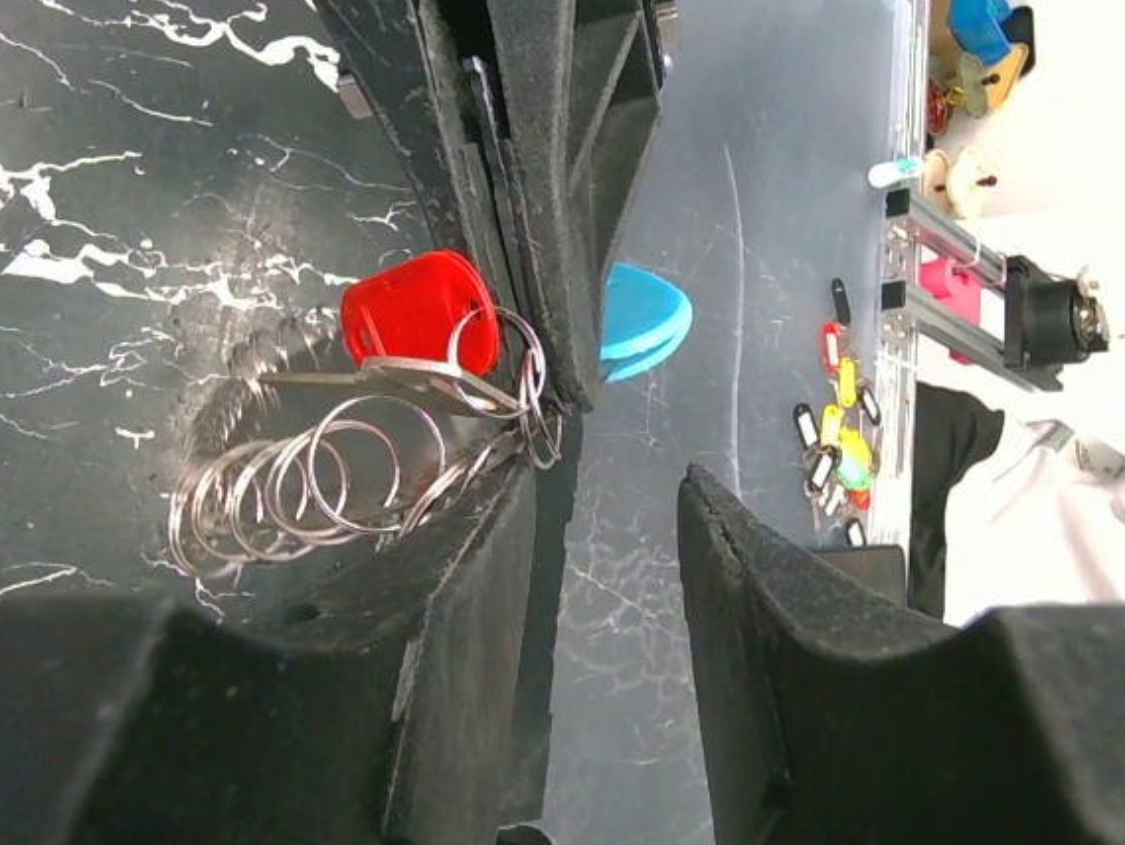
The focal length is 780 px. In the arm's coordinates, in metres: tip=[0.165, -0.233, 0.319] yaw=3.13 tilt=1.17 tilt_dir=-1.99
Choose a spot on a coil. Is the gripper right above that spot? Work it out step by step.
Coil: at (250, 503)
Spot straight below the gripper: (174, 474)
Offset right in the picture: about 0.035 m
Offset up in the picture: about -0.015 m
Picture right, in the arm's axes = (cos(yaw), sin(yaw)) = (cos(3.13), sin(3.13)) = (-1.000, 0.012)
Picture up, in the arm's axes = (-sin(yaw), cos(yaw)) = (-0.012, -1.000)
Move = offset right * picture right + offset up * picture up = 0.035 * (-1.000, 0.012) + (-0.015) * (-0.012, -1.000) = (-0.035, 0.015) m
New position = tip + move = (0.165, -0.233) + (-0.035, 0.015) = (0.130, -0.218) m
Length of the move = sqrt((-0.035)^2 + 0.015^2) = 0.038 m
Lined up (within 0.02 m)? 0.038 >= 0.02, so no
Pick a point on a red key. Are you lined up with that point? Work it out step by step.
Red key: at (404, 311)
Spot straight below the gripper: (174, 474)
Offset right in the picture: about -0.040 m, ignoring height (the point only appears right of the landing spot because of the viewpoint)
Offset up in the picture: about 0.026 m
Picture right, in the arm's axes = (cos(yaw), sin(yaw)) = (cos(3.13), sin(3.13)) = (-1.000, 0.012)
Picture up, in the arm's axes = (-sin(yaw), cos(yaw)) = (-0.012, -1.000)
Move = offset right * picture right + offset up * picture up = -0.040 * (-1.000, 0.012) + 0.026 * (-0.012, -1.000) = (0.040, -0.026) m
New position = tip + move = (0.165, -0.233) + (0.040, -0.026) = (0.205, -0.259) m
Length of the move = sqrt(0.040^2 + (-0.026)^2) = 0.048 m
Lined up (within 0.02 m)? 0.048 >= 0.02, so no
